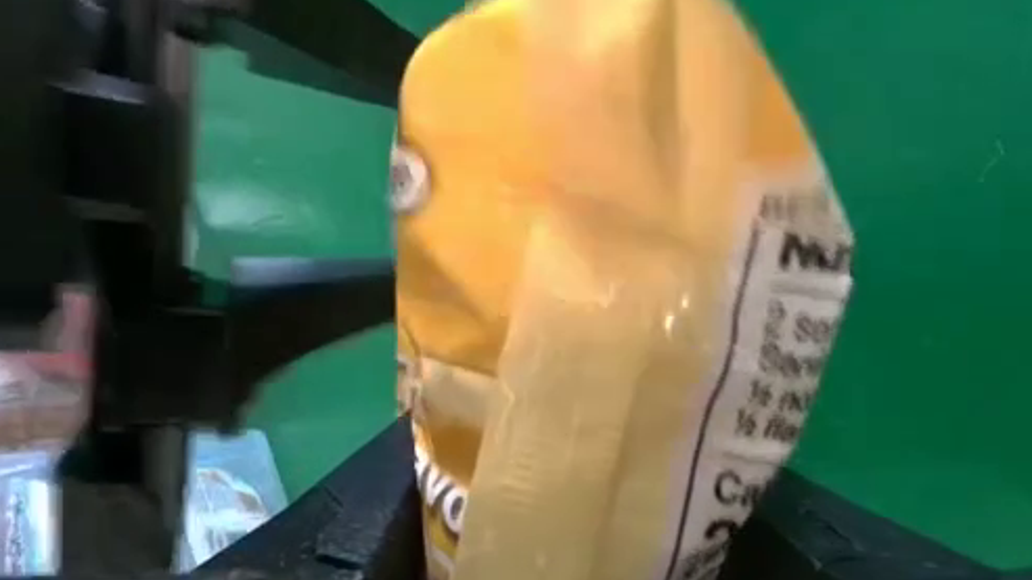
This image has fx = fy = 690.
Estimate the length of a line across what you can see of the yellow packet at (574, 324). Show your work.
Real size ~ 4.4 cm
Endpoints: (398, 331), (841, 314)
Size in the image = sqrt((841 - 398)**2 + (331 - 314)**2) = 443 px
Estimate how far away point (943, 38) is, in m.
0.117
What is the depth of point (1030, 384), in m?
0.110
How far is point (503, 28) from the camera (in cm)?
6.4
